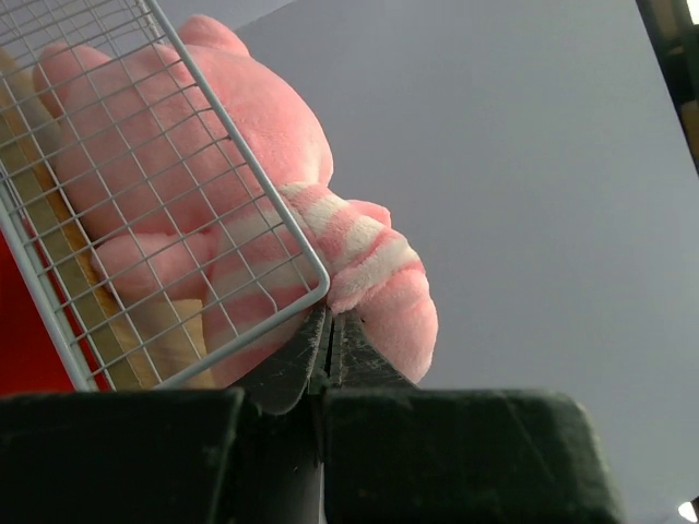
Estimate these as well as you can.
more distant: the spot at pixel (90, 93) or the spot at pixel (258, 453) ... spot at pixel (90, 93)
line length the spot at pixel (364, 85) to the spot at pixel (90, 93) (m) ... 0.549
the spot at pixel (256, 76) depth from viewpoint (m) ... 0.178
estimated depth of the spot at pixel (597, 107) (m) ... 0.658
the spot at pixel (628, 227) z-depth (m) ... 0.683
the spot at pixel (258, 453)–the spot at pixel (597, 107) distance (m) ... 0.776
